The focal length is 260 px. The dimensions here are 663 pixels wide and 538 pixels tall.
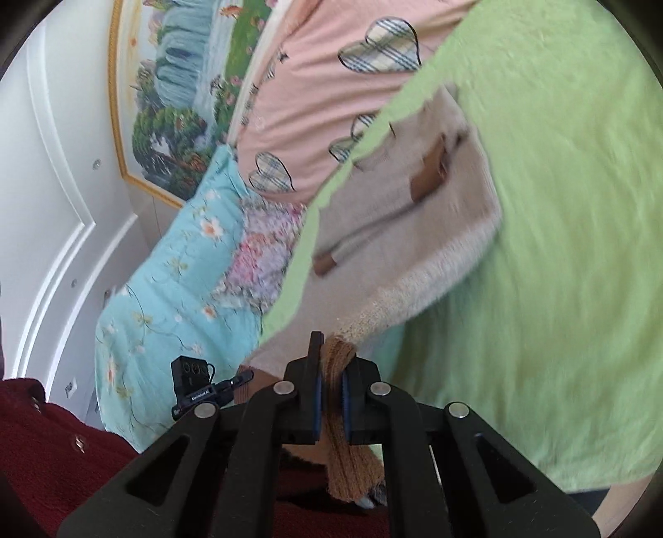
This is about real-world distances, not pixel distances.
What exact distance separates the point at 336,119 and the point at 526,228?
647 mm

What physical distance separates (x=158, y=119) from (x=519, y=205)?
161.9 centimetres

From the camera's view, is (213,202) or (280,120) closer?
(280,120)

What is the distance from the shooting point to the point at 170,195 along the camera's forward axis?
157.4cm

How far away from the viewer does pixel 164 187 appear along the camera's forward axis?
1.51 meters

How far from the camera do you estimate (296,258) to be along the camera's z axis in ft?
2.75

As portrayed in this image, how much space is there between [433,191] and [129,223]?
285.4cm

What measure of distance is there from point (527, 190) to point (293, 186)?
2.734 ft

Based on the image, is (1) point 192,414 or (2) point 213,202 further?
(2) point 213,202

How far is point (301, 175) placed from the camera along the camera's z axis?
2.717 feet

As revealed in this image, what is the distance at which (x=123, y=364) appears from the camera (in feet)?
1.73

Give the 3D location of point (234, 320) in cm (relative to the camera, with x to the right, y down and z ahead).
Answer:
(-32.2, 16.1, 82.1)

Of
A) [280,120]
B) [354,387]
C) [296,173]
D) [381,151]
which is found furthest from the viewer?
[296,173]

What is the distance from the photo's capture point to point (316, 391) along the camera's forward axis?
0.259 ft

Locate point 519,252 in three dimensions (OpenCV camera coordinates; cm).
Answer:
(11.9, -1.3, 12.7)

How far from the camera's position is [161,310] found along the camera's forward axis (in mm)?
684

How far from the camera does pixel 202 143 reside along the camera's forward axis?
3.635 feet
